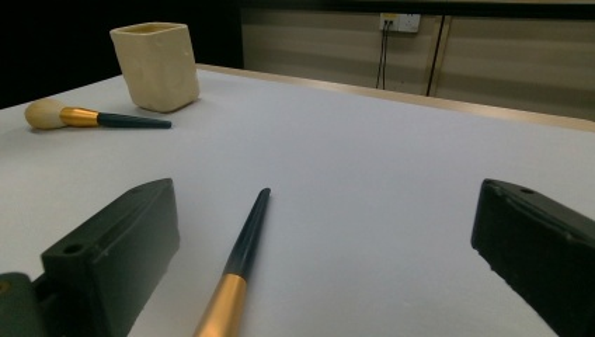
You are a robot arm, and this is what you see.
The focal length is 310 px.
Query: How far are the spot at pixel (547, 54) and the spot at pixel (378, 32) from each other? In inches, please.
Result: 26.5in
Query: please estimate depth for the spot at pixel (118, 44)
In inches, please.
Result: 15.8in
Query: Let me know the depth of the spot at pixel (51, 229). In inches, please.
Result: 9.6in
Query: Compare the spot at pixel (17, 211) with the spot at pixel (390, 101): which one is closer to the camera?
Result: the spot at pixel (17, 211)
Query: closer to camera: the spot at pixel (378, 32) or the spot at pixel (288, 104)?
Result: the spot at pixel (288, 104)
